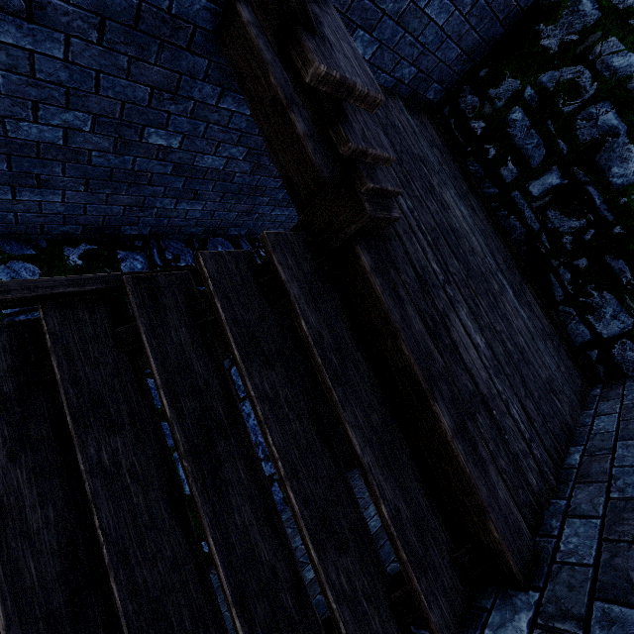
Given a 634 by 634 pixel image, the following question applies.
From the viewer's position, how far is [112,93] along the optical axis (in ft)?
8.30

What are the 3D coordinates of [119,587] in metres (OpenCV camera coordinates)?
(-0.80, 1.10, 1.28)

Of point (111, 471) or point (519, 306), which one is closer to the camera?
point (111, 471)

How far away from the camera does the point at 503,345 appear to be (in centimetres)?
260

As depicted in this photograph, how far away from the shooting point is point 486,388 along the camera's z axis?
2145 millimetres

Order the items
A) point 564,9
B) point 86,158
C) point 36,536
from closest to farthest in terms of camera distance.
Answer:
1. point 36,536
2. point 86,158
3. point 564,9

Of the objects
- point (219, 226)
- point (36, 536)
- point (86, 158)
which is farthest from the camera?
point (219, 226)

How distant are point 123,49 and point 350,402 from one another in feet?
9.59

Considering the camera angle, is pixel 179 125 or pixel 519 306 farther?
pixel 519 306

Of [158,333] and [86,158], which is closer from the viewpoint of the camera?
[158,333]

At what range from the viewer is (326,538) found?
1.45 metres

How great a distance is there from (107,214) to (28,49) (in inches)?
70.2

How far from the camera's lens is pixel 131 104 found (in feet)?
8.75

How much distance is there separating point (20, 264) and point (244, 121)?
9.32 ft

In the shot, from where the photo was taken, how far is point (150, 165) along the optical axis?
10.8 ft

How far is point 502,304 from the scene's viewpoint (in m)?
2.97

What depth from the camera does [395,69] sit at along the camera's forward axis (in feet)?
11.4

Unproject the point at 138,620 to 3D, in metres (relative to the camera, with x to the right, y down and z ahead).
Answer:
(-0.72, 1.22, 1.28)

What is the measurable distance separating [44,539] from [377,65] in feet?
14.6

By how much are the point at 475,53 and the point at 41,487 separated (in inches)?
215

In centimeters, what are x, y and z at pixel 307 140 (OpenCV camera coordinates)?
(-6, -111, 199)

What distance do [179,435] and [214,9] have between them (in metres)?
2.90

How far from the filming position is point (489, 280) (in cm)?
303
